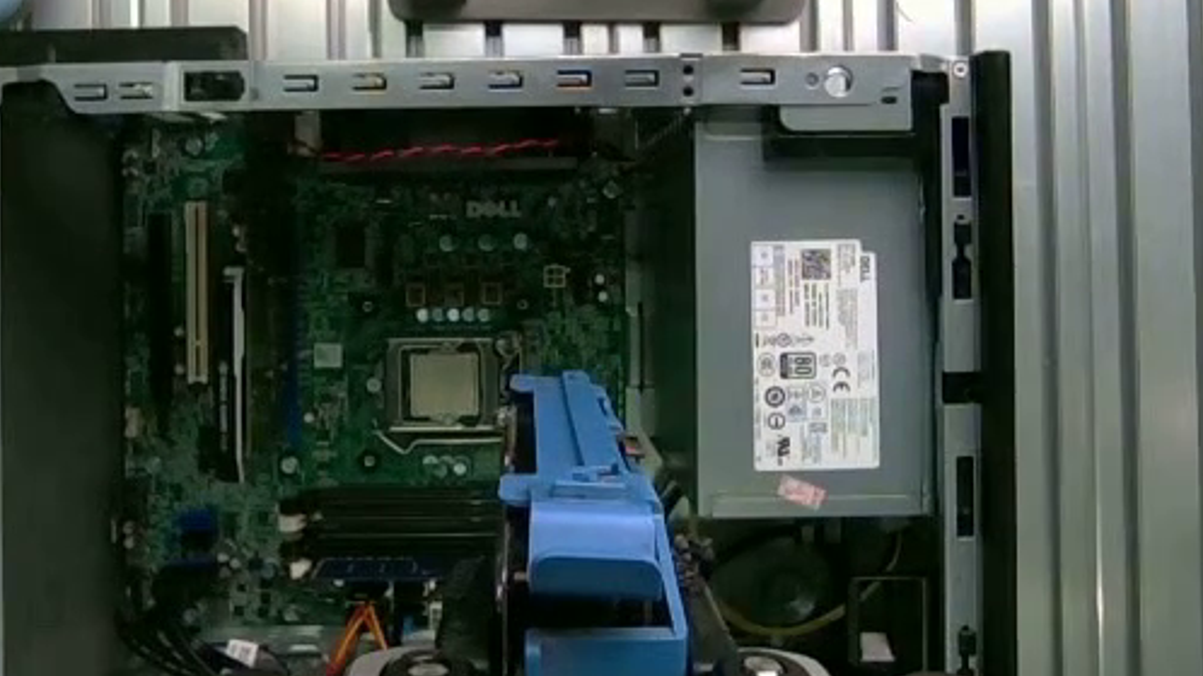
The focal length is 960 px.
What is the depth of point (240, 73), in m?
0.307
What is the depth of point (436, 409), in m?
0.456
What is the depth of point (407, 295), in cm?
45.5
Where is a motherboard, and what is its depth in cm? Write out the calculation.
Position in the image: (334, 312)
Endpoints: (125, 380), (625, 384)
Size in pixels = sqrt((625 - 125)^2 + (384 - 380)^2) = 500 px
Real size: about 24.2 cm
Depth = focal length * real size / size in pixels = 960 * 24.2 / 500 = 46.5 cm
